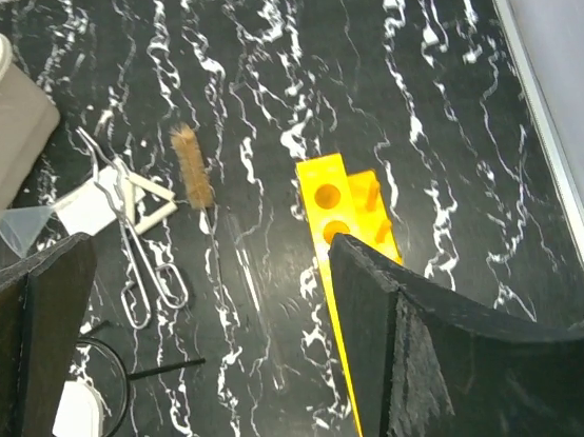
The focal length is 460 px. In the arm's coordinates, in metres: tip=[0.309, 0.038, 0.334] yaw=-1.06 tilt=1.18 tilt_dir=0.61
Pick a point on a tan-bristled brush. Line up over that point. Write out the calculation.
Tan-bristled brush: at (200, 194)
Where the gripper would land: (298, 298)
Gap right in the picture ≈ -0.093 m
Gap up in the picture ≈ 0.107 m
Picture right, in the arm's axes = (cos(yaw), sin(yaw)) = (cos(-1.06), sin(-1.06)) = (0.489, -0.872)
Picture up, in the arm's axes = (-sin(yaw), cos(yaw)) = (0.872, 0.489)
Move = gap right × picture right + gap up × picture up = -0.093 × (0.489, -0.872) + 0.107 × (0.872, 0.489) = (0.048, 0.133) m
New position = tip + move = (0.309, 0.038) + (0.048, 0.133) = (0.357, 0.171) m
Length of the move = √(0.048² + 0.133²) = 0.141 m
Lined up already (within 0.02 m)? 0.141 ≥ 0.02, so no
